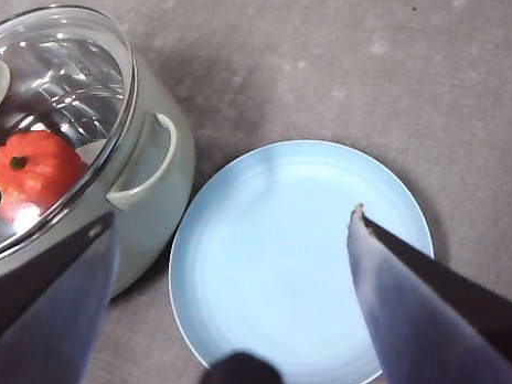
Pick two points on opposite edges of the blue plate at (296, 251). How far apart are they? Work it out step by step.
Physical size ≈ 17.4 cm
Edge pixels: (255, 354), (348, 147)
Size in pixels = √((348 - 255)² + (354 - 147)²) = 227 px
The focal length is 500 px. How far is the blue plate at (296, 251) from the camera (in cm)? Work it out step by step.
Depth = focal length × physical size / size in pixels = 500 × 17.4 / 227 = 38.3 cm
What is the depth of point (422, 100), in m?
0.43
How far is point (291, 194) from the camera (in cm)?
42.4
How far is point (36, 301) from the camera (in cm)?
8.4
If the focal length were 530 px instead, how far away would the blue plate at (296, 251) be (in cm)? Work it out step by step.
Depth = focal length × physical size / size in pixels = 530 × 17.4 / 227 = 40.6 cm
